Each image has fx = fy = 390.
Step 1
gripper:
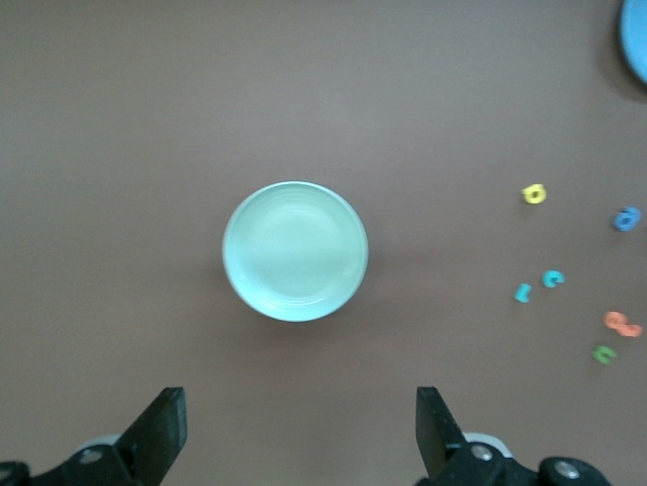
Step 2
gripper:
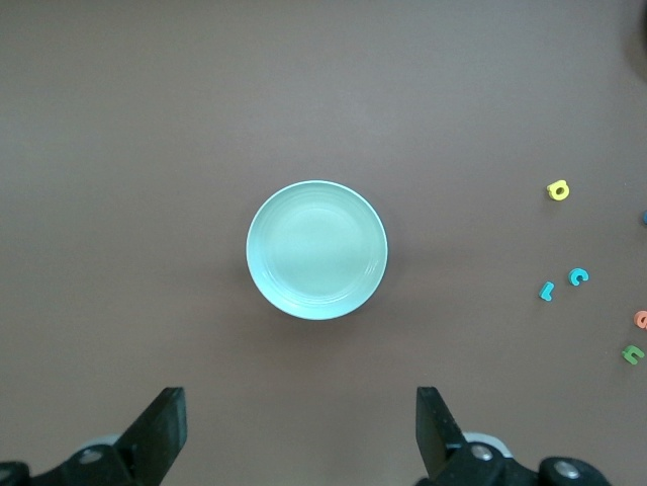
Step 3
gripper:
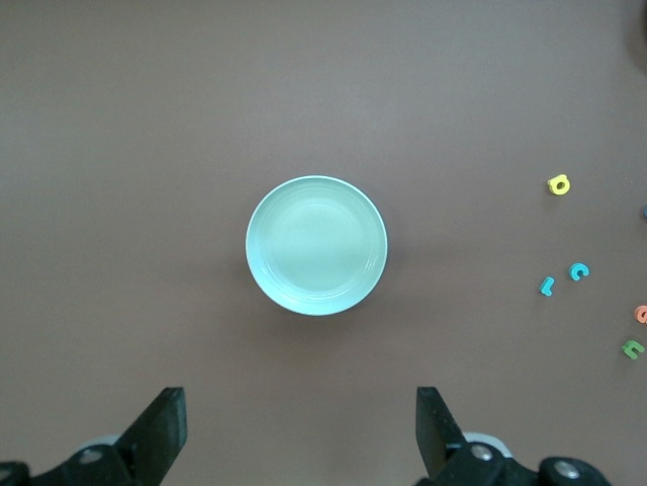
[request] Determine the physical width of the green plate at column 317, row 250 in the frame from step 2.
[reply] Probably around 198 millimetres.
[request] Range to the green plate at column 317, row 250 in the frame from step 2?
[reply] 569 millimetres.
